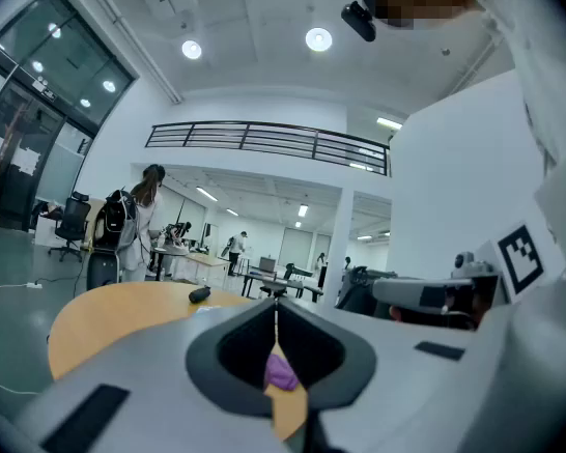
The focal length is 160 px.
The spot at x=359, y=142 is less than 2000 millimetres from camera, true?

No

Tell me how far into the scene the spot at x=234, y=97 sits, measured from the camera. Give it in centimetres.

321.1 centimetres

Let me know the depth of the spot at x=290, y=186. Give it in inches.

133.9 inches

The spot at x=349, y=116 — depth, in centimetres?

324.9 centimetres

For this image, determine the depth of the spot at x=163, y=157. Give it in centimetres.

288.3 centimetres

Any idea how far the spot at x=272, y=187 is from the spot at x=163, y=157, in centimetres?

270.6 centimetres

